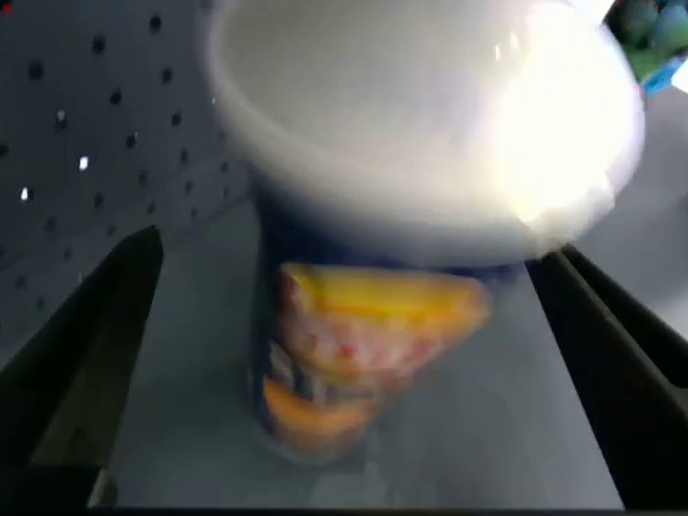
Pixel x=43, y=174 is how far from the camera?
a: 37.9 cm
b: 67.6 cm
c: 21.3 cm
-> c
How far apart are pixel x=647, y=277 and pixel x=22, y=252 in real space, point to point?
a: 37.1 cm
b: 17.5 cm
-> a
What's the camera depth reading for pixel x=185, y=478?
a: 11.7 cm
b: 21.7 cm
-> b
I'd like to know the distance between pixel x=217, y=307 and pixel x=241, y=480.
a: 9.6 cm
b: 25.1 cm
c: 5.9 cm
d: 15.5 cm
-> a
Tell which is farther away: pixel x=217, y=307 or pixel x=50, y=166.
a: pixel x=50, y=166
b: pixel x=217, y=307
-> b
